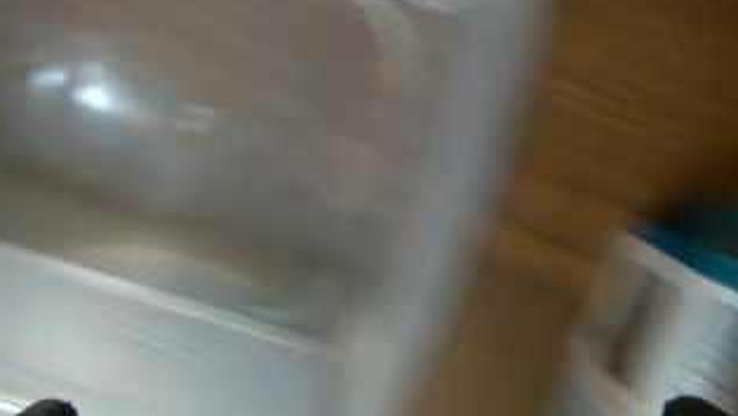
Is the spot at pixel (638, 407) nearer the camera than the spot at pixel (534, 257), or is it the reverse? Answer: The spot at pixel (638, 407)
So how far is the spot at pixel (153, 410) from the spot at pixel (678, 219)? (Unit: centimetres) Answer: About 24.7 cm
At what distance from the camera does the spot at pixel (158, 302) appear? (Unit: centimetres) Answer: About 33.7 cm
